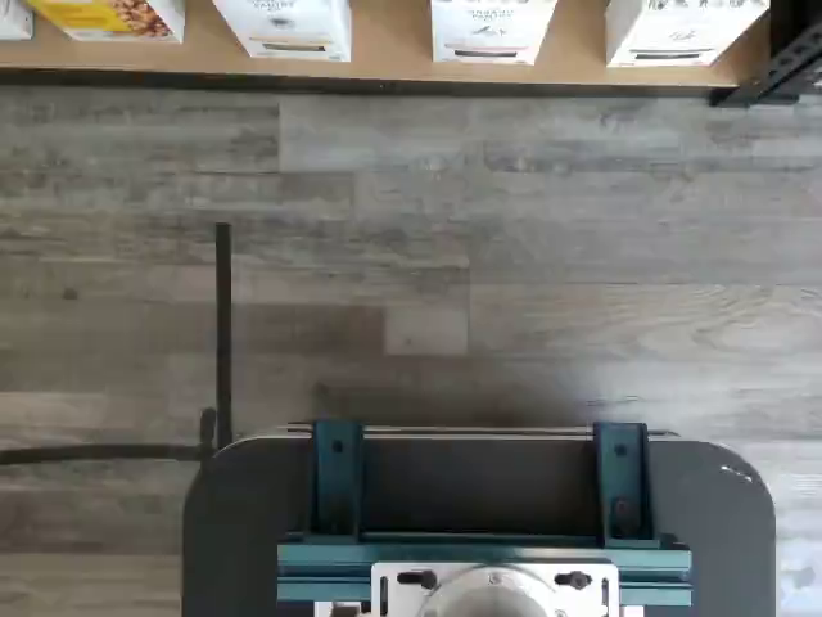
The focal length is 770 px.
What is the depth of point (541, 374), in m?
0.983
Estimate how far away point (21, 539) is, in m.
1.001
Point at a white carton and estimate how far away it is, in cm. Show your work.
Location: (651, 32)
Edges: (606, 33), (741, 33)
Size in the image = 741 - 606 = 135 px
True size ≈ 14.4 cm
Distance from the camera = focal length × true size / size in the image = 770 × 14.4 / 135 = 82.1 cm
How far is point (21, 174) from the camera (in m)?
1.006
